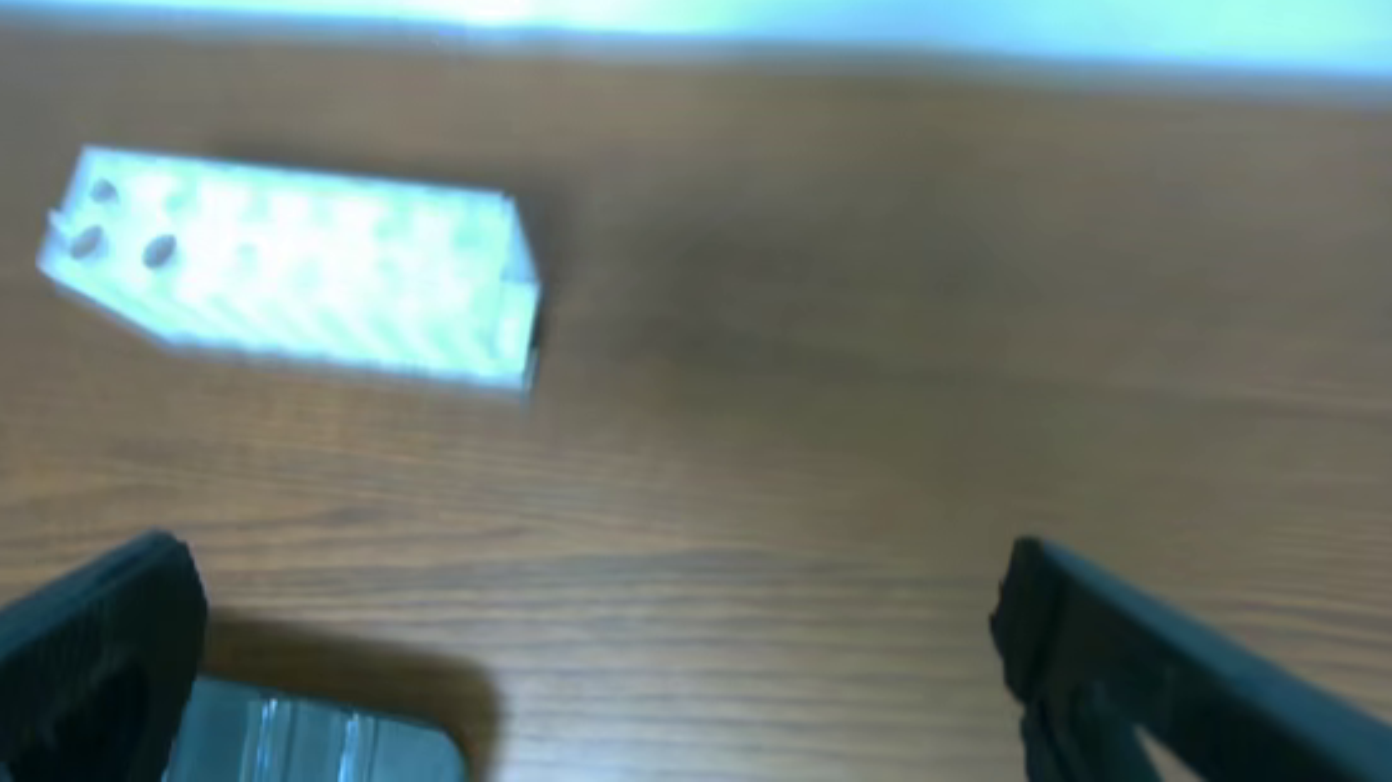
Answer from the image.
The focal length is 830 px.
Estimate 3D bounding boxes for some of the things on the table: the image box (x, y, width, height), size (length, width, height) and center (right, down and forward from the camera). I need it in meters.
- white perforated box: [38, 146, 502, 242]; [0.185, 0.056, 0.092]; [-0.160, -0.047, 0.335] m

